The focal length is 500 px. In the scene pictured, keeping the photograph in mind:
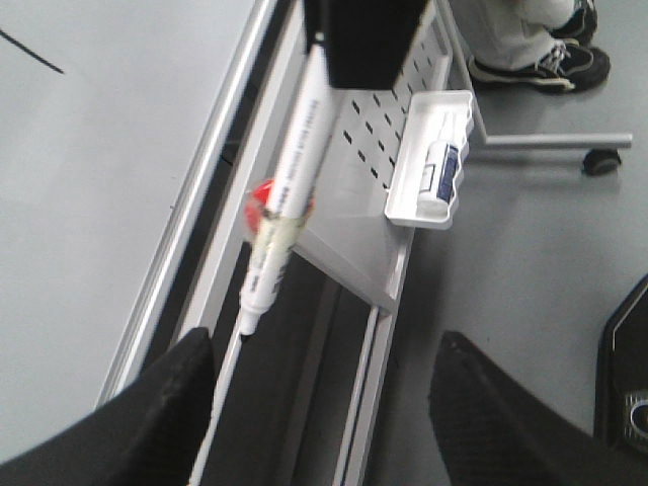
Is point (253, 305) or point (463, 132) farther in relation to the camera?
point (463, 132)

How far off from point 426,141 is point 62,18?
0.503m

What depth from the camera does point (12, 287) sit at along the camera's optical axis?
0.790 feet

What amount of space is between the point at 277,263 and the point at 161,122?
169 millimetres

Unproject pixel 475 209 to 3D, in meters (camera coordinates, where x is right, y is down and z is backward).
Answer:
(0.337, -0.030, -1.120)

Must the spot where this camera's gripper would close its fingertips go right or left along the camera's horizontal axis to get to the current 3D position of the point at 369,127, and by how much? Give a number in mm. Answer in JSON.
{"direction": "right", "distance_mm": 53}

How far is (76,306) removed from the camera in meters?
0.270

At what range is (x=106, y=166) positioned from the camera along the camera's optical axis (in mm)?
281

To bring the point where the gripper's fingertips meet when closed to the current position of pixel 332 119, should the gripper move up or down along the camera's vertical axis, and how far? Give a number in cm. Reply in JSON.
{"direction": "up", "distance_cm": 6.7}

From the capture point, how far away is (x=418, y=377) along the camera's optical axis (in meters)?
1.025

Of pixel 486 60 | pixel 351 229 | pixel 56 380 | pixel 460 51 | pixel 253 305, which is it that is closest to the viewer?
pixel 253 305

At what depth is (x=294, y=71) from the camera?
0.433m

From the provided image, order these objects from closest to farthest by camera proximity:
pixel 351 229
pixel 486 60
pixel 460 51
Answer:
pixel 351 229 < pixel 460 51 < pixel 486 60

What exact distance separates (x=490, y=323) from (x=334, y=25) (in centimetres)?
96.2

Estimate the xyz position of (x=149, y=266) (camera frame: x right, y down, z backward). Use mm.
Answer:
(-109, 27, -311)

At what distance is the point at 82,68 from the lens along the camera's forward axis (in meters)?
0.264

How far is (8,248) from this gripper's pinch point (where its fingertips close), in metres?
0.193

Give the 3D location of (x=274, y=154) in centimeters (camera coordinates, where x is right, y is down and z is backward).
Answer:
(-4.2, -5.8, -42.5)

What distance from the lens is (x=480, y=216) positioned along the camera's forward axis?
1.108m

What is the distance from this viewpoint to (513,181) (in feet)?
3.633

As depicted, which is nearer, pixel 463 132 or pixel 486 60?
pixel 463 132

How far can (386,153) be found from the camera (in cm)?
64.9

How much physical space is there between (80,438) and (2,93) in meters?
0.218

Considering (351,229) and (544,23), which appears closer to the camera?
(351,229)

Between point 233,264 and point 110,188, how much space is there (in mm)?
117

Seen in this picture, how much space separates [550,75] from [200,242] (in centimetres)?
101.4

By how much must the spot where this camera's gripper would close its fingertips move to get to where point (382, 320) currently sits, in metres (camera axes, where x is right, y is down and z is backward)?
(0.077, 0.097, -0.547)
